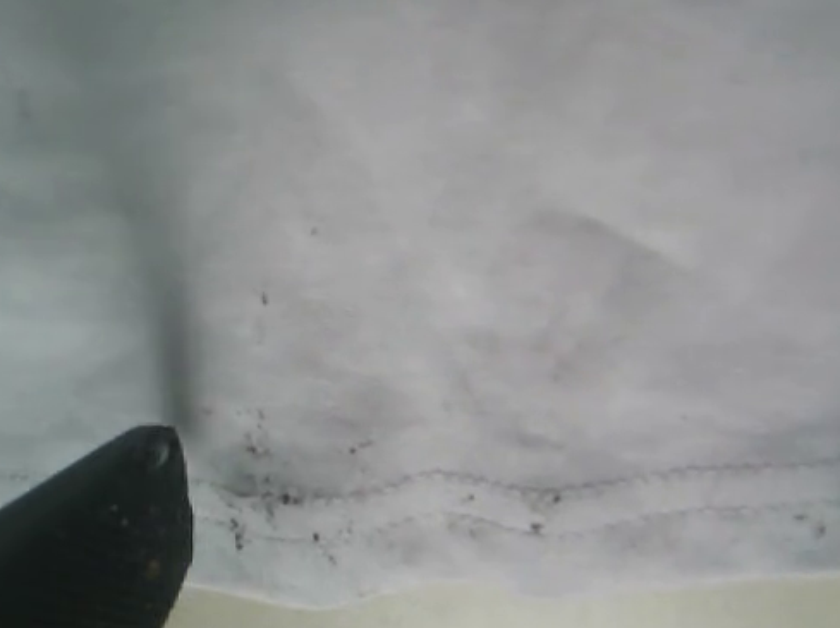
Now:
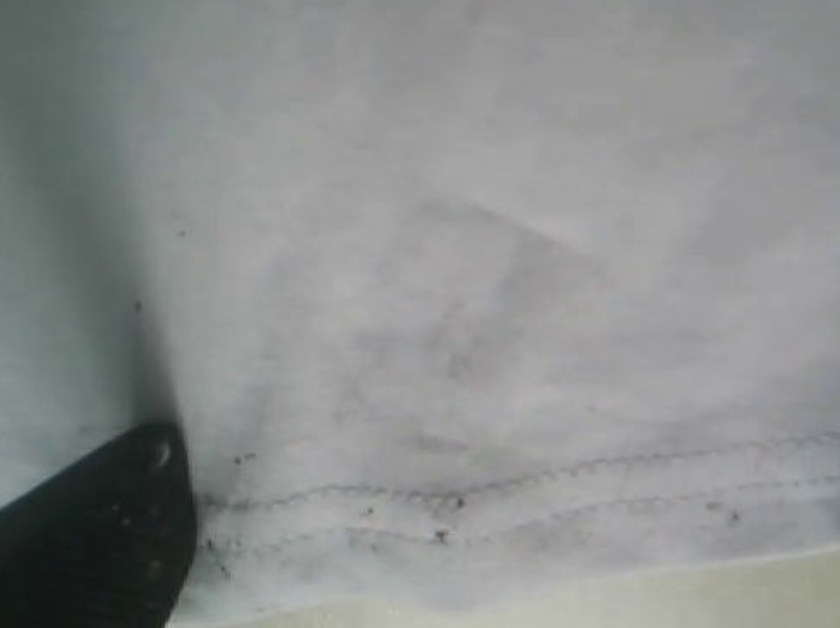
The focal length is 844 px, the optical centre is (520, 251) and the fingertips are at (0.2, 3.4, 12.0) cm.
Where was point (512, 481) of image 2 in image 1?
[606, 481]
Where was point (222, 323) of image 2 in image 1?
[345, 317]
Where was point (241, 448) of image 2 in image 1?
[356, 437]
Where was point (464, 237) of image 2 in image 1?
[571, 246]
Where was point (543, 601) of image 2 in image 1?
[630, 599]
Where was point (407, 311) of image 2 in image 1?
[515, 314]
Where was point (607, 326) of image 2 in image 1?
[702, 339]
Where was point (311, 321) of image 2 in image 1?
[427, 318]
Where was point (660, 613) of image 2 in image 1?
[743, 620]
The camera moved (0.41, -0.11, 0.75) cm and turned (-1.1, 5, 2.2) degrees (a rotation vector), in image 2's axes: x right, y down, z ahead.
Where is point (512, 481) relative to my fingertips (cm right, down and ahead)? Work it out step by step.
Match in image 1: (606, 481)
Lens distortion: small
Without the rotation = (606, 481) rotated by (1.1, -5, -2.2) degrees = (540, 460)
Disparity in x = 540 − 512 = 28 px
Pixels from centre = 540 − 520 = 20 px
Depth = (focal length × move right − pixels from centre × move ahead) ÷ disparity = (844 × 0.41 − 20 × 0.75) ÷ 28 = (346.04 − 15) ÷ 28 = 331.04 ÷ 28 = 11.8 cm
Right of the camera = (x − centre x) × depth ÷ focal length = (512 − 520) × 11.8 ÷ 844 = -0.1 cm
Down from the camera = (y − centre y) × depth ÷ focal length = (481 − 251) × 11.8 ÷ 844 = 3.2 cm
From the fingertips = (right, down, depth) − fingertips = (-0.1, 3.2, 11.8) − (0.2, 3.4, 12.0) = (-0.3, -0.2, -0.2) cm
Would closing now pinch that exact spot? yes
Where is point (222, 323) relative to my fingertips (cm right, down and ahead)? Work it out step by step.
Match in image 1: (345, 317)
Lens distortion: small
Without the rotation = (345, 317) rotated by (1.1, -5, -2.2) degrees = (269, 310)
Disparity in x = 269 − 222 = 47 px
Pixels from centre = 269 − 520 = -251 px
Depth = (focal length × move right − pixels from centre × move ahead) ÷ disparity = (844 × 0.41 − (-251) × 0.75) ÷ 47 = (346.04 − (-188.25)) ÷ 47 = 534.29 ÷ 47 = 11.4 cm
Right of the camera = (x − centre x) × depth ÷ focal length = (222 − 520) × 11.4 ÷ 844 = -4.0 cm
Down from the camera = (y − centre y) × depth ÷ focal length = (323 − 251) × 11.4 ÷ 844 = 1.0 cm
From the fingertips = (right, down, depth) − fingertips = (-4.0, 1.0, 11.4) − (0.2, 3.4, 12.0) = (-4.2, -2.4, -0.6) cm
Would closing now pinch that exact spot? no
